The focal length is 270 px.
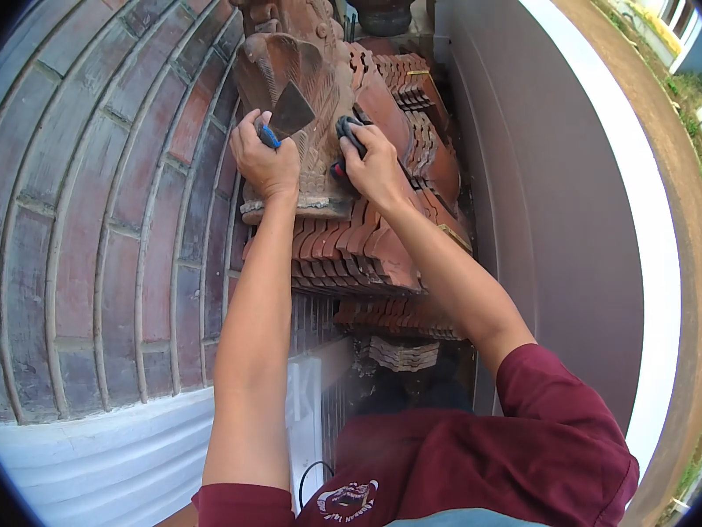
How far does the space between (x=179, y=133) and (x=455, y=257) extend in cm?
42.7

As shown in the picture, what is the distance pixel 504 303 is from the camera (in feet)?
0.990

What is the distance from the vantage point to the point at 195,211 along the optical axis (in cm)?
36.1

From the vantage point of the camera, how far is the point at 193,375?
1.116 ft

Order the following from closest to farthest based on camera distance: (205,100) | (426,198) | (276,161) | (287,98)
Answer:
1. (287,98)
2. (276,161)
3. (205,100)
4. (426,198)

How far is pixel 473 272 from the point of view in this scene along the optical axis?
321 millimetres

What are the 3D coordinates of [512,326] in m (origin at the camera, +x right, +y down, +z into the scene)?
(0.197, 0.079, 0.282)

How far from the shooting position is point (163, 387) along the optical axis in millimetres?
273

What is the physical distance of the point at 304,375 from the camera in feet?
2.176

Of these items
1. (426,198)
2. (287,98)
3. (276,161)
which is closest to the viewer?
(287,98)

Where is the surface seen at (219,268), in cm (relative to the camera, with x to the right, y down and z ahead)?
(-22.6, 0.9, 42.5)

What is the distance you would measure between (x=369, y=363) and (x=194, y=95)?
1.334m

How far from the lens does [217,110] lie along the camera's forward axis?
1.235 feet

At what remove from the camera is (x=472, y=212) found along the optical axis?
48.08 inches

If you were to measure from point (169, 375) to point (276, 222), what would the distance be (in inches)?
10.39

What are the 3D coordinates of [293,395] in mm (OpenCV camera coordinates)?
(-147, 334, 618)

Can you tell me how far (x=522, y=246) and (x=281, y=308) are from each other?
0.722m

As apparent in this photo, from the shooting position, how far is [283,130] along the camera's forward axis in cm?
26.9

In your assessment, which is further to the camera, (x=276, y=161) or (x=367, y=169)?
(x=367, y=169)

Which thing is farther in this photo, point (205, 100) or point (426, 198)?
point (426, 198)

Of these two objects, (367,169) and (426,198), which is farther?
(426,198)

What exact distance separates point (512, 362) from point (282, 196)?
0.333 meters

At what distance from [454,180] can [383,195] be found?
818mm
